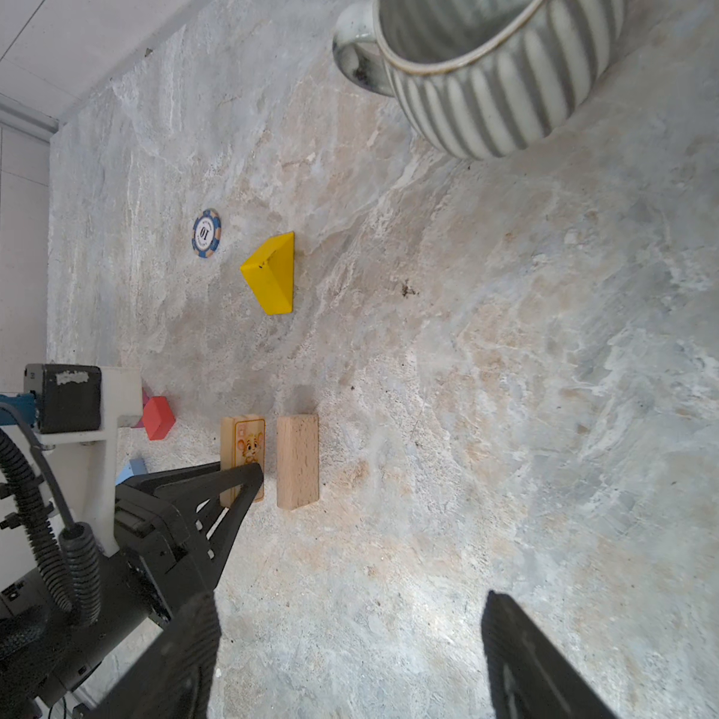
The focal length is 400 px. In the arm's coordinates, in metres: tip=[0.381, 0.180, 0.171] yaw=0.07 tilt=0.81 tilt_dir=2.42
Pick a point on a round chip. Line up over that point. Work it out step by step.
Round chip: at (206, 232)
Going straight down, the gripper lands at: (512, 503)
Offset right in the picture ≈ -0.258 m
Offset up in the picture ≈ 0.205 m
Picture right, in the arm's axes = (cos(yaw), sin(yaw)) = (cos(0.07), sin(0.07)) = (0.998, 0.070)
Picture up, in the arm's axes = (-sin(yaw), cos(yaw)) = (-0.070, 0.998)
Move = offset right × picture right + offset up × picture up = -0.258 × (0.998, 0.070) + 0.205 × (-0.070, 0.998) = (-0.272, 0.187) m
Target = tip + move = (0.381, 0.180) + (-0.272, 0.187) = (0.109, 0.367) m
Distance to move = √((-0.272)² + 0.187²) = 0.330 m
Already lined up (within 0.02 m)? 0.330 ≥ 0.02, so no
